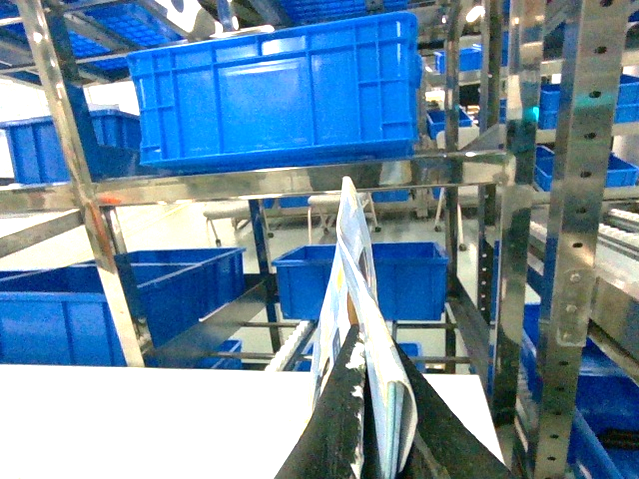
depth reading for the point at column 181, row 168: 62.2 centimeters.
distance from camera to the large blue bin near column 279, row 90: 54.6 centimeters.
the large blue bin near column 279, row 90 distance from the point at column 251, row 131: 6.8 centimeters.
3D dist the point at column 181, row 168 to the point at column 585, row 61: 56.3 centimeters.
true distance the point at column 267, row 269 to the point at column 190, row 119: 89.3 centimeters.
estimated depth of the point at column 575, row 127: 50.9 centimeters.
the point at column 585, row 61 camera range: 48.1 centimeters.
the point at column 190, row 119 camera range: 57.3 centimeters.
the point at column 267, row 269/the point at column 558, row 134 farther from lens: The point at column 267, row 269.
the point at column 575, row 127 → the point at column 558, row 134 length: 2.2 centimeters.
